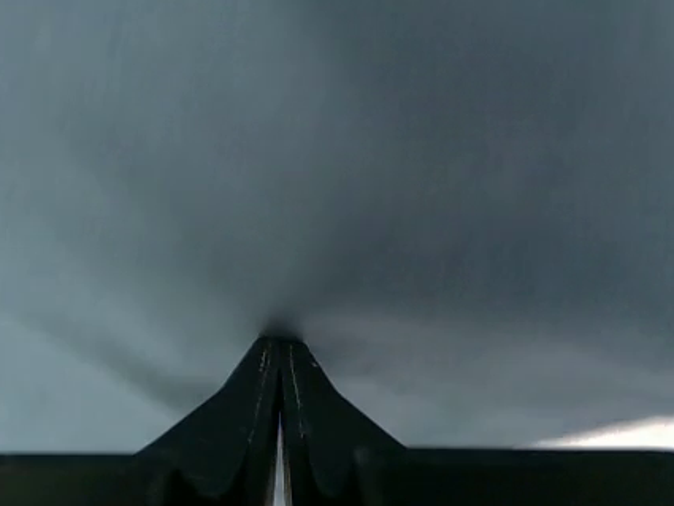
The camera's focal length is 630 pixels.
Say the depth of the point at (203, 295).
approx. 5.7 in
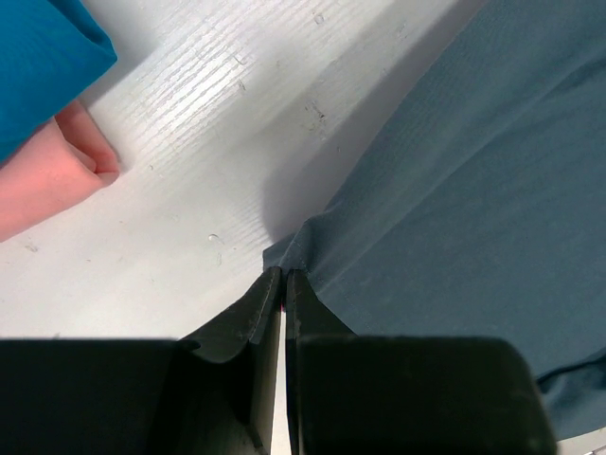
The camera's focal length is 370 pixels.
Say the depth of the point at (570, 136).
approx. 8.5 in
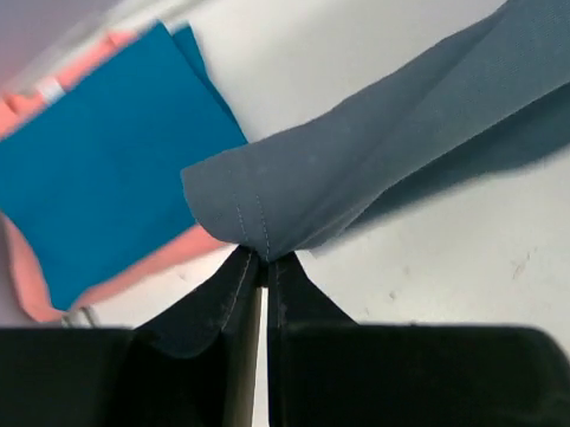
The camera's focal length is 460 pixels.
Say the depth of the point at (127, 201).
approx. 16.7 in
